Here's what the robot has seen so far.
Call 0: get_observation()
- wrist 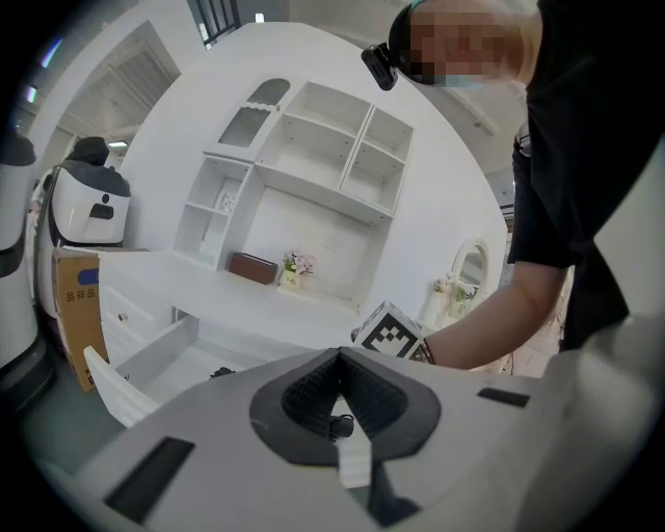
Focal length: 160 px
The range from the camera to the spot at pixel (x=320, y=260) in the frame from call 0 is 92 cm.
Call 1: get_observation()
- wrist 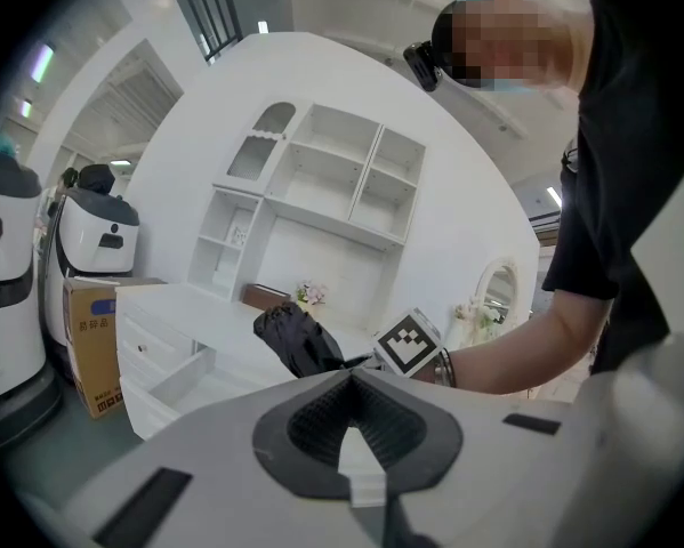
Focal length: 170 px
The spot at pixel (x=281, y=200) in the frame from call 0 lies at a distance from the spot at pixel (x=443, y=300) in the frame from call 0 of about 130 cm.
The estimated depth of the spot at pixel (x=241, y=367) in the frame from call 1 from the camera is 44 cm.
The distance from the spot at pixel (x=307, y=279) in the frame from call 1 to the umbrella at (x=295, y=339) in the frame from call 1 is 76 cm.
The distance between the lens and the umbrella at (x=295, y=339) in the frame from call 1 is 23 cm.
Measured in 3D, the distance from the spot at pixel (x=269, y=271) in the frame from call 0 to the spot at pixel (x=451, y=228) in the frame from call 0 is 135 cm.
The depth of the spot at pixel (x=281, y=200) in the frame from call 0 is 85 cm.
